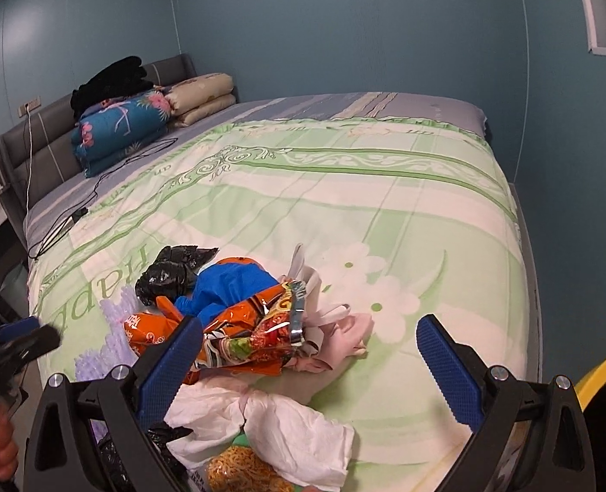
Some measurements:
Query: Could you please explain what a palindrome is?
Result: A palindrome is a word or phrase that reads the same forwards and backwards, such as "level".
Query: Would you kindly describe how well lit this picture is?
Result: The room is lit well enough to see clearly, with somewhat soft, muted indoor light.
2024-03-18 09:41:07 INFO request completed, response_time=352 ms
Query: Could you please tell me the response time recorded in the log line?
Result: The recorded response time is 352 ms.
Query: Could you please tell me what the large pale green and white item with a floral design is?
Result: A bed cover
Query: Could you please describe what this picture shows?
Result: A gripper with two dark jaws is facing a bed in a blue-walled room, with a pile of crumpled bags and wrappers on the bed and folded bedding near the headboard.
Query: Depth reading at the blue bag at pixel [229, 288]?
Result: 7.9 inches
